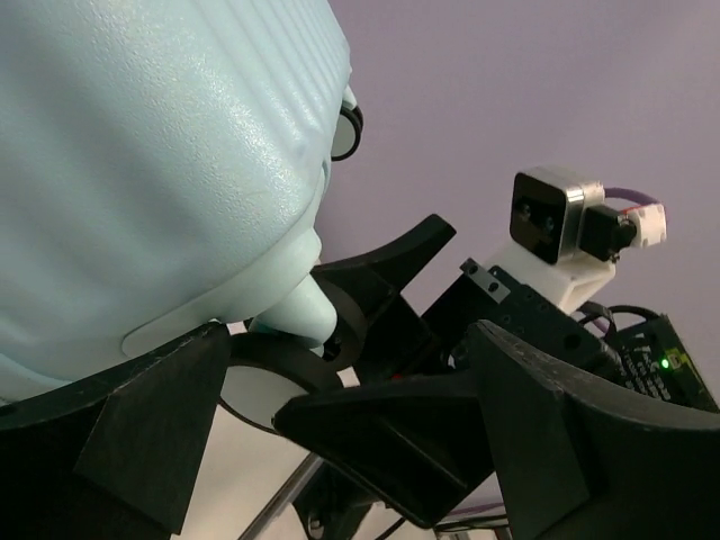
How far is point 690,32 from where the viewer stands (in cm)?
61.6

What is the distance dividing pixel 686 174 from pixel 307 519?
0.699 metres

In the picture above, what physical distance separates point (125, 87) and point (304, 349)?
11.4 cm

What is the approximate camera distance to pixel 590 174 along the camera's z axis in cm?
70.1

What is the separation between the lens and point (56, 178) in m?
0.105

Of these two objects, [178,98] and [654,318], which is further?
[654,318]

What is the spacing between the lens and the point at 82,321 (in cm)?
12.1

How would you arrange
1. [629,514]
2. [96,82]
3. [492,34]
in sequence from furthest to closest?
[492,34] → [96,82] → [629,514]

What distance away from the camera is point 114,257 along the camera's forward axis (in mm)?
115

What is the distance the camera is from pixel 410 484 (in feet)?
0.573

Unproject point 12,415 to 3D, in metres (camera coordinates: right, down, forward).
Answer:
(-0.057, 0.023, 0.071)

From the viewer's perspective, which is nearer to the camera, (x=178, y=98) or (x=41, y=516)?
(x=41, y=516)

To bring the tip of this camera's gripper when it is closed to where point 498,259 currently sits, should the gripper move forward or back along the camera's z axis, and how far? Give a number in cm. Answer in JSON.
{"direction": "forward", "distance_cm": 10.2}

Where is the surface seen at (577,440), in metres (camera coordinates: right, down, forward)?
(0.037, 0.028, 0.075)

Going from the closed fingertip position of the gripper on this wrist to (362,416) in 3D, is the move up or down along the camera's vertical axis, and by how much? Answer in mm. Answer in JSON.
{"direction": "down", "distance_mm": 35}

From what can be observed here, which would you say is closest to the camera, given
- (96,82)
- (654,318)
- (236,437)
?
(96,82)

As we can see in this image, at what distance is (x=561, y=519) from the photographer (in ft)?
0.267

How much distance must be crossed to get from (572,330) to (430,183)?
635 millimetres

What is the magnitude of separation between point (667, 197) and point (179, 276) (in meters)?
0.745

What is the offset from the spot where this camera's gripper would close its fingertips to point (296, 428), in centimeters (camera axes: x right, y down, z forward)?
(-1.8, 3.8, 0.6)

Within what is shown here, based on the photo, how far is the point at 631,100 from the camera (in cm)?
66.1

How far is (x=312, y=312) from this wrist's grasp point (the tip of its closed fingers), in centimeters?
3.1

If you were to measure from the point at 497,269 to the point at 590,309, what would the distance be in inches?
2.28

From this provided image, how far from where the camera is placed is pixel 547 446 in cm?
8.7

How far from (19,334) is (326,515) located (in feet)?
1.584

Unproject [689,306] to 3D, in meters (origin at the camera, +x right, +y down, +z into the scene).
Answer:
(0.490, 0.045, 0.655)

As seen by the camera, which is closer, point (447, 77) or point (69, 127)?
point (69, 127)
